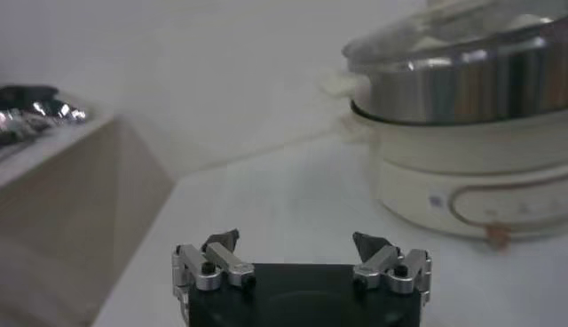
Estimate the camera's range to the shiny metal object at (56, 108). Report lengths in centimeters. 60.9 cm.
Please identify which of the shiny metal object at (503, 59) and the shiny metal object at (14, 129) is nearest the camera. The shiny metal object at (503, 59).
